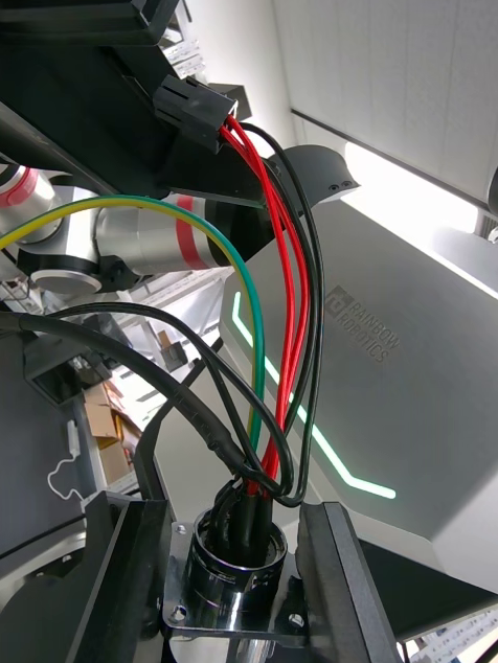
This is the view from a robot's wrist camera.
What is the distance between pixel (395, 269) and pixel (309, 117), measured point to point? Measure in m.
3.393 m
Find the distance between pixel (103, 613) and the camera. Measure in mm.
68 mm
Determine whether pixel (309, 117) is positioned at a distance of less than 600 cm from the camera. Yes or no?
Yes
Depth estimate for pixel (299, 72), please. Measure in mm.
2939 mm
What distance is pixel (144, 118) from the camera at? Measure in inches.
6.9 in
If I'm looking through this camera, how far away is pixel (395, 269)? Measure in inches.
9.5 in
